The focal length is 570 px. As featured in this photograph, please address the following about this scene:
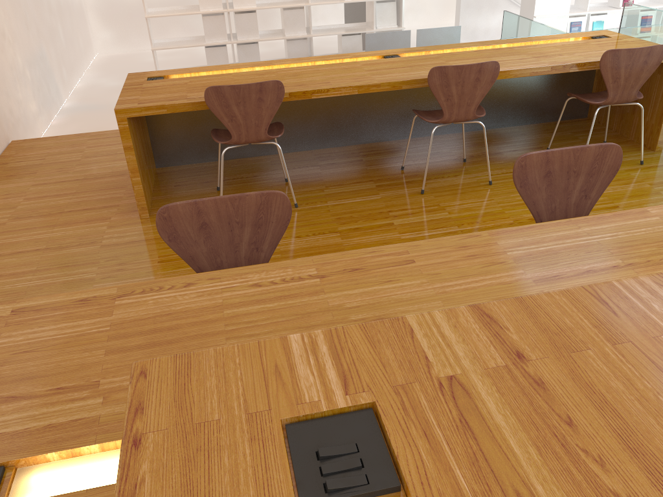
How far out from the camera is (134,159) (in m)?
2.93

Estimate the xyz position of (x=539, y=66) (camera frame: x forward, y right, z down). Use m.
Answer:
(3.15, 1.14, -1.00)

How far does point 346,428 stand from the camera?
534 millimetres

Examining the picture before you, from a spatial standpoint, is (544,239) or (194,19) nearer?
(544,239)

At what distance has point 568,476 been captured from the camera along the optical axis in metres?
0.47

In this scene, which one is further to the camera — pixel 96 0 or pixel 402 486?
pixel 96 0

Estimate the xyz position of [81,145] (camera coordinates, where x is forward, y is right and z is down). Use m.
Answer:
(5.10, -2.22, -0.92)

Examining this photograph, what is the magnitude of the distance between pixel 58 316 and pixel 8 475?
0.44 metres

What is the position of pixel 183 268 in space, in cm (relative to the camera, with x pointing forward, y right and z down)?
(264, -68, 9)

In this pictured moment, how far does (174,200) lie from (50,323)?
79.9 inches

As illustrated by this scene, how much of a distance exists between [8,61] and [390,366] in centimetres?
617

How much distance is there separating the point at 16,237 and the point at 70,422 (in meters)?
2.27

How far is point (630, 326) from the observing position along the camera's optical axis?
0.63 m

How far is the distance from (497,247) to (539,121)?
9.75 feet

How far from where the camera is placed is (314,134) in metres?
3.84

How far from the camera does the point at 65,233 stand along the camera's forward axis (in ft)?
9.83

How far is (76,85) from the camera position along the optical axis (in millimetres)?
8117

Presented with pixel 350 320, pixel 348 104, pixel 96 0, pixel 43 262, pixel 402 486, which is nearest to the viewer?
pixel 402 486

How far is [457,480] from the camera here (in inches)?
18.7

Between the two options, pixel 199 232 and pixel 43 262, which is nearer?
pixel 199 232

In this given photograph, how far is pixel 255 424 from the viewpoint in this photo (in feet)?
1.76

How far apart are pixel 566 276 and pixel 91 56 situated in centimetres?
981

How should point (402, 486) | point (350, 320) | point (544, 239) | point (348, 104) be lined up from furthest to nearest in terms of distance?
1. point (348, 104)
2. point (544, 239)
3. point (350, 320)
4. point (402, 486)
